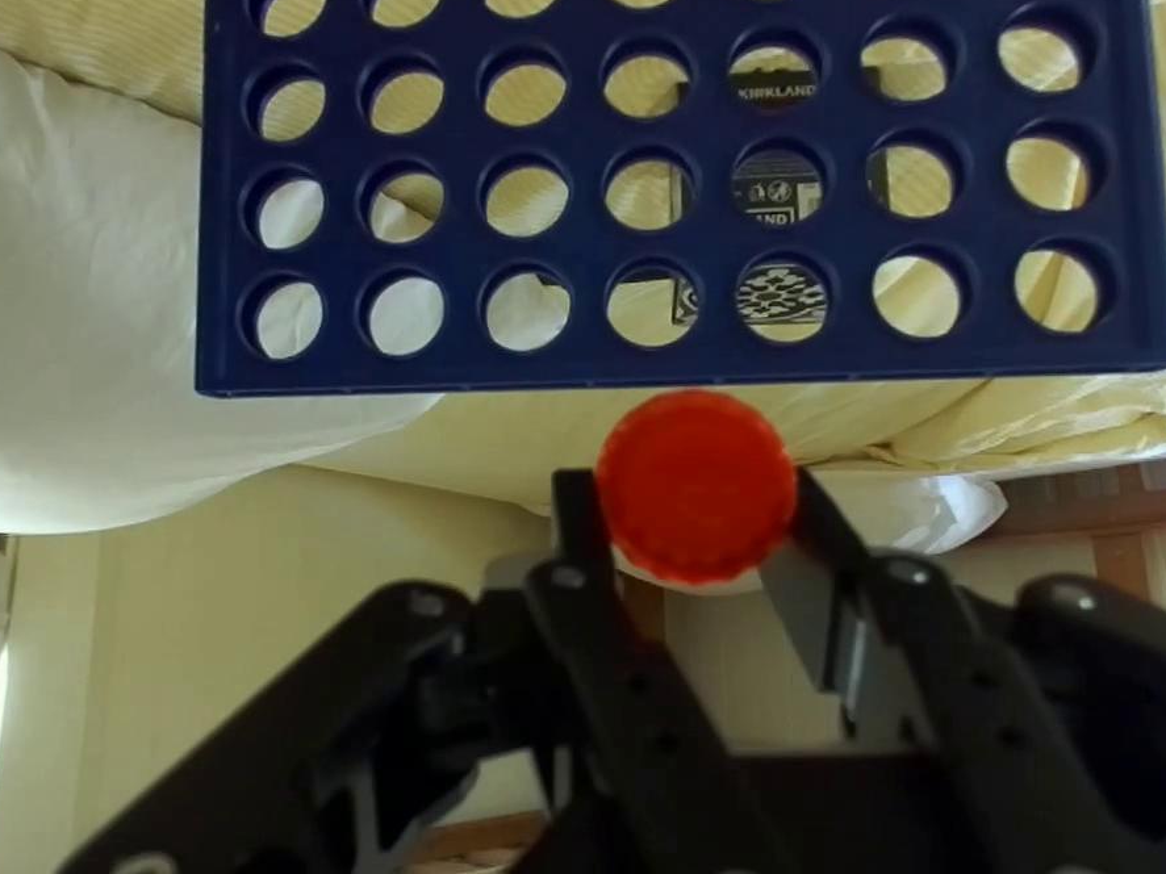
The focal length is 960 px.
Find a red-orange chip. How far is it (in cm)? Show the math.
Position in the image: (693, 464)
Endpoints: (603, 505), (793, 467)
Apparent span = sqrt((793 - 603)^2 + (505 - 467)^2) = 194 px
Actual span ≈ 3.1 cm
Distance = focal length * actual span / apparent span = 960 * 3.1 / 194 = 15.3 cm
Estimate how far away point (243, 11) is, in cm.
28.4
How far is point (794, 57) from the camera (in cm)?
26.3
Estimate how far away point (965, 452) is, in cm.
129.0
